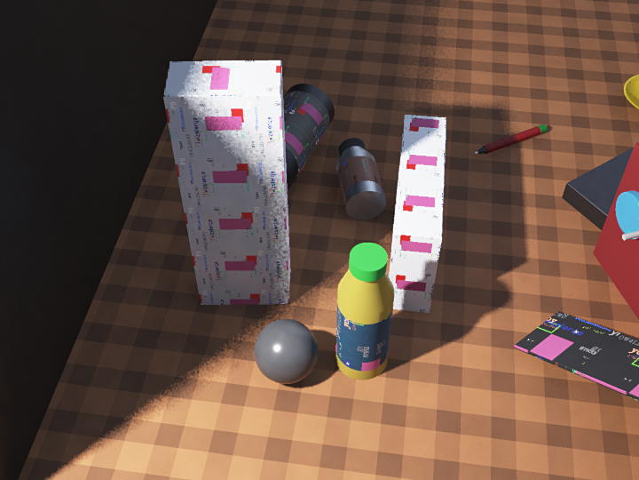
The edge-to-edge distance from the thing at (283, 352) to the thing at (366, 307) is 1.7 cm.
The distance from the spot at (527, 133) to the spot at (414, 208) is 28.5 cm.
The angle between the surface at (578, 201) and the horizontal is 90°.
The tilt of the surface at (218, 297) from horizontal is 90°.
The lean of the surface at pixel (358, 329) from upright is 0°.
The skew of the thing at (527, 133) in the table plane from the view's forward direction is 64°.
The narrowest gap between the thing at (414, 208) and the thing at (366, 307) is 3.8 cm.
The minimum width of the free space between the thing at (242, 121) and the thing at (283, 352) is 4.5 cm.
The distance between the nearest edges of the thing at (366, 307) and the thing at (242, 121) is 6.8 cm.
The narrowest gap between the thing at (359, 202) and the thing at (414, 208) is 1.0 cm.
